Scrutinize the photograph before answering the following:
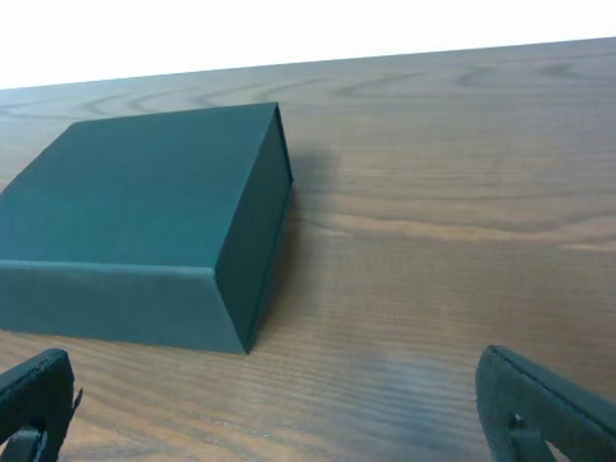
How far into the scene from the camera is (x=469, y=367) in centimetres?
24.3

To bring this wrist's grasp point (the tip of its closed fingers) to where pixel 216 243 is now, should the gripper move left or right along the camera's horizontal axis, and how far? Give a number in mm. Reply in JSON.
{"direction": "left", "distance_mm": 41}

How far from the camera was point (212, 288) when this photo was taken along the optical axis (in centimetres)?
21.7

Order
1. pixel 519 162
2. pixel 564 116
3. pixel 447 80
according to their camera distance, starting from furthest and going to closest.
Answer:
pixel 447 80 → pixel 564 116 → pixel 519 162

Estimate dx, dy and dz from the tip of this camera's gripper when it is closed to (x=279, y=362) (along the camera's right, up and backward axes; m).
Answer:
(-0.009, -0.048, -0.164)

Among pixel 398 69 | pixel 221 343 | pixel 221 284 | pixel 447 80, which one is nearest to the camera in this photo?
pixel 221 284

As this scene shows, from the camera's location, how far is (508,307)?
0.878ft

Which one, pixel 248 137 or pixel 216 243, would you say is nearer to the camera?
pixel 216 243

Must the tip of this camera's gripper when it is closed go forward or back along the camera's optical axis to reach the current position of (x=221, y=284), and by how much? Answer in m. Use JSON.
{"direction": "forward", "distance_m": 0.126}

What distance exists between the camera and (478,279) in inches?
11.29

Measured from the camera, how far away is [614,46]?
19.33 inches

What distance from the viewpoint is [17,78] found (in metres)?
0.764

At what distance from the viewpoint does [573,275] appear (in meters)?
0.279

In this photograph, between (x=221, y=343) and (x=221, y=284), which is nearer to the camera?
(x=221, y=284)

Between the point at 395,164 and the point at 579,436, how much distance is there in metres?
0.337

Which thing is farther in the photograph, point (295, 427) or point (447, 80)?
point (447, 80)

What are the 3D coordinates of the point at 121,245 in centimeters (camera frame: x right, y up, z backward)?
(-10.8, -0.9, -23.1)

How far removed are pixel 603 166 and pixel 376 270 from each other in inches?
8.14

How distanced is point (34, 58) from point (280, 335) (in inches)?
30.83

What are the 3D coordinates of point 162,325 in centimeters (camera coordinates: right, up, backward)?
(-9.1, -5.9, -25.3)

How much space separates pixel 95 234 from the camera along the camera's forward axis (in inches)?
9.54

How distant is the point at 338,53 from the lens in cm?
60.5

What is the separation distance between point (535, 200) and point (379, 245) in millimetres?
124

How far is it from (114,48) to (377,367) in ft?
2.278

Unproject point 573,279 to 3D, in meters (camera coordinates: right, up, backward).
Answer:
(0.165, -0.030, -0.277)

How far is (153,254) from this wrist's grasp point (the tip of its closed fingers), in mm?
150

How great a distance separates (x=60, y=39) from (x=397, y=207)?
2.294 feet
